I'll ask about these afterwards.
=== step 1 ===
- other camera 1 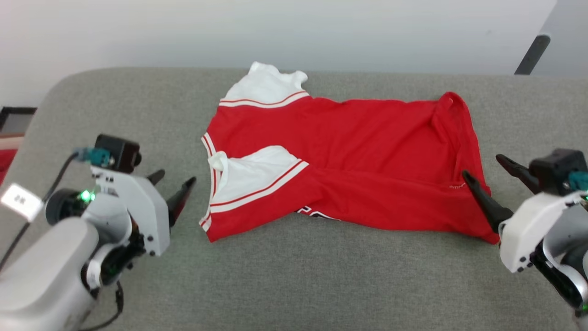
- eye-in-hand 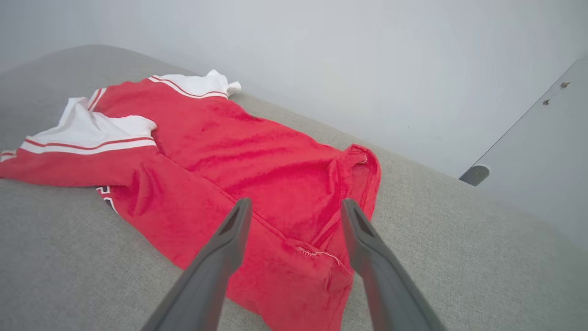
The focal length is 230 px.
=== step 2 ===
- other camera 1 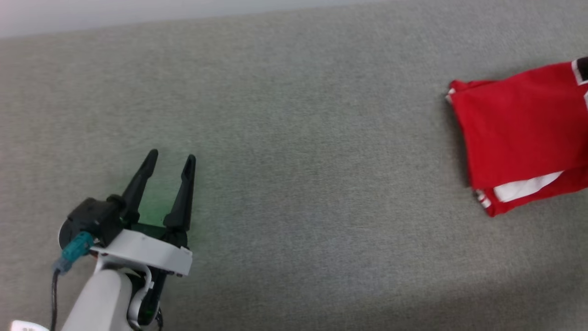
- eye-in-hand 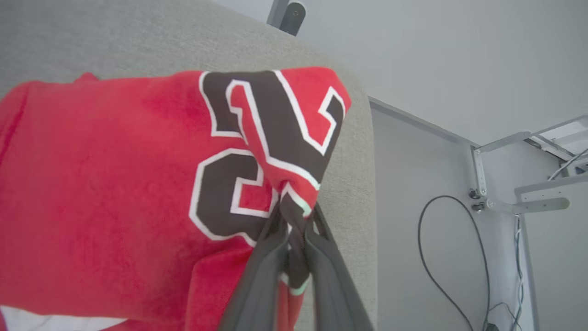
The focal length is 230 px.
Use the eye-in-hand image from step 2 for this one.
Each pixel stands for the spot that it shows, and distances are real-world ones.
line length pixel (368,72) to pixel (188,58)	57.9 cm
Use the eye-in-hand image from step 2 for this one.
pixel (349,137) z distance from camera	29.4 cm
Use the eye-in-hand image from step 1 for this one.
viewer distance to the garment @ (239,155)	29.5 cm
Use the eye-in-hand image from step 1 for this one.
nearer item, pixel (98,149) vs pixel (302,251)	Pixel (302,251)
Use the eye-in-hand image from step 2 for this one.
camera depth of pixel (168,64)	21.7 cm
